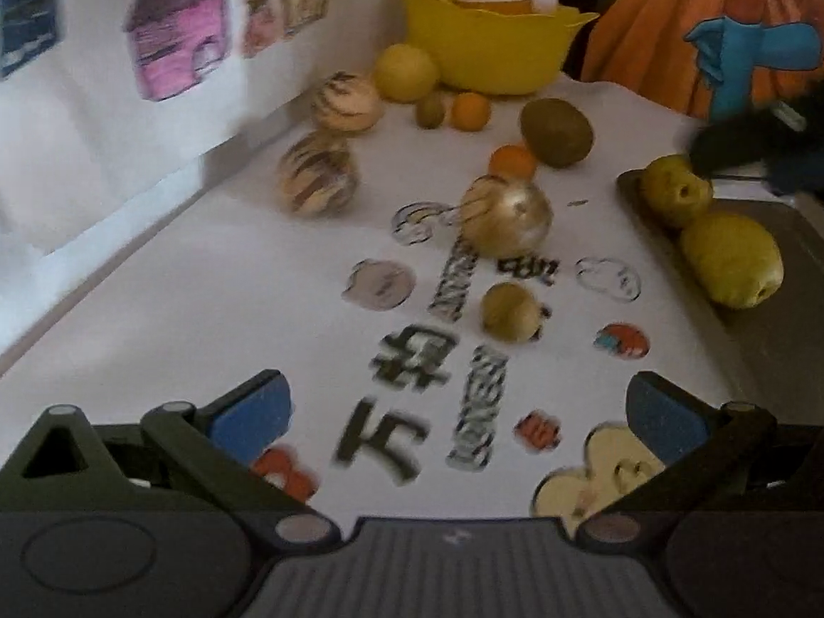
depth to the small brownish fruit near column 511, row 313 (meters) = 0.234
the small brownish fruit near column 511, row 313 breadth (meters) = 0.032
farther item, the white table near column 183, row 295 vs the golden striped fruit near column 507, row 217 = golden striped fruit
